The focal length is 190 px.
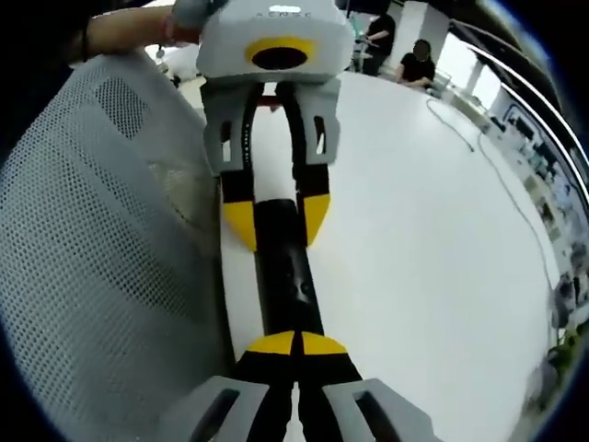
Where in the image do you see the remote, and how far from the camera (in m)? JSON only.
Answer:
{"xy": [288, 276], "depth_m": 0.139}

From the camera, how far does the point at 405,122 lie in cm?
32.7

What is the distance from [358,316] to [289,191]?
0.452ft

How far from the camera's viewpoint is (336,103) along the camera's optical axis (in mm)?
104

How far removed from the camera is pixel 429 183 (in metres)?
0.230

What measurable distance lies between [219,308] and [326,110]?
174 millimetres

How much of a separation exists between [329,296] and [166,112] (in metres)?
0.238

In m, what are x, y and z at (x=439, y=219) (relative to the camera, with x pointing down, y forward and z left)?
(-0.023, 0.199, -0.185)

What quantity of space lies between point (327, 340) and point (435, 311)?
134 mm

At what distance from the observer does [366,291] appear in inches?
6.07

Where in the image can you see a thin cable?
(507, 191)

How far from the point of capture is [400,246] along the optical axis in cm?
17.7

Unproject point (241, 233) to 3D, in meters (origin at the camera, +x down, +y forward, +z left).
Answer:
(-0.003, 0.143, 0.040)

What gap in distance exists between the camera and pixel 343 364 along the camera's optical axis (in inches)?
2.57

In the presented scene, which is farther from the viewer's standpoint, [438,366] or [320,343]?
[438,366]

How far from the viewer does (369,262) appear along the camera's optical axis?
0.546 ft

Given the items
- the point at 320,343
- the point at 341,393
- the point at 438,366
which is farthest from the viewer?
the point at 438,366

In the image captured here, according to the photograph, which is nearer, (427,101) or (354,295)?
(354,295)

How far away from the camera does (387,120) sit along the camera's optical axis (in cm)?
31.6
